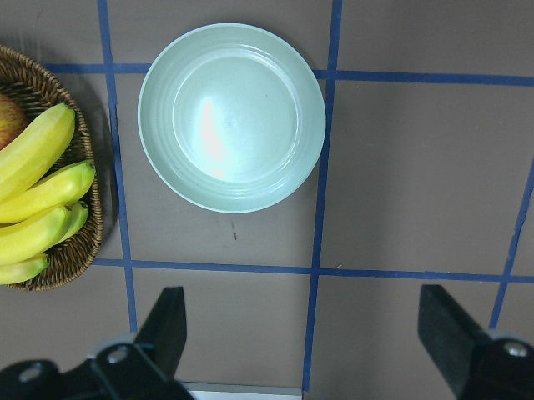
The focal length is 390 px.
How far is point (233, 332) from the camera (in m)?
0.52
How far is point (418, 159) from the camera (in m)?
0.44
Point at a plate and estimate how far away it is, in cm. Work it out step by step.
Position in the image: (231, 117)
Opposite edges: (231, 23), (231, 212)
Size in pixels = 212 − 23 = 189 px
True size ≈ 19.5 cm
Depth = focal length × true size / size in pixels = 390 × 19.5 / 189 = 40.2 cm
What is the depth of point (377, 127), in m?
0.43
